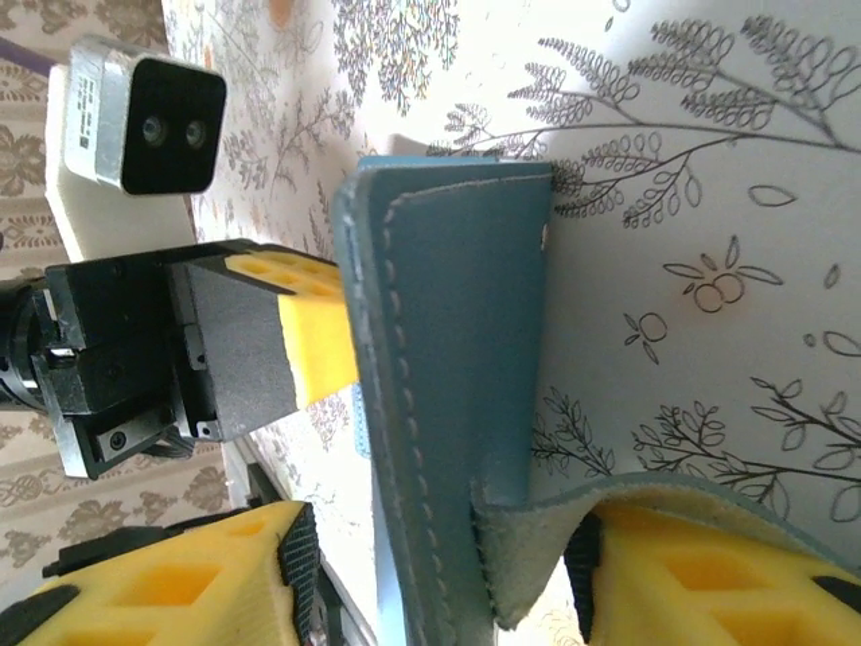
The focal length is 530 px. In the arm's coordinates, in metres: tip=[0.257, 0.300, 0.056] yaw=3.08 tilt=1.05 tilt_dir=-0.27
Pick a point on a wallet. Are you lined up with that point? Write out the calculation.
Wallet: at (456, 335)
Where the gripper would land if lowered straight down: (610, 457)
Gap right in the picture ~ 0.006 m (as if seen from straight overhead; perspective puts the point's pixel left of the landing spot)
Gap up in the picture ~ 0.035 m
Picture right, in the arm's axes = (cos(yaw), sin(yaw)) = (cos(3.08), sin(3.08)) = (-0.998, 0.062)
Picture up, in the arm's axes = (-sin(yaw), cos(yaw)) = (-0.062, -0.998)
Move = gap right * picture right + gap up * picture up = 0.006 * (-0.998, 0.062) + 0.035 * (-0.062, -0.998) = (-0.008, -0.035) m
Target = tip + move = (0.257, 0.300) + (-0.008, -0.035) = (0.249, 0.265) m
Length of the move = sqrt((-0.008)**2 + (-0.035)**2) = 0.036 m
Lined up (within 0.02 m)? 0.036 >= 0.02, so no
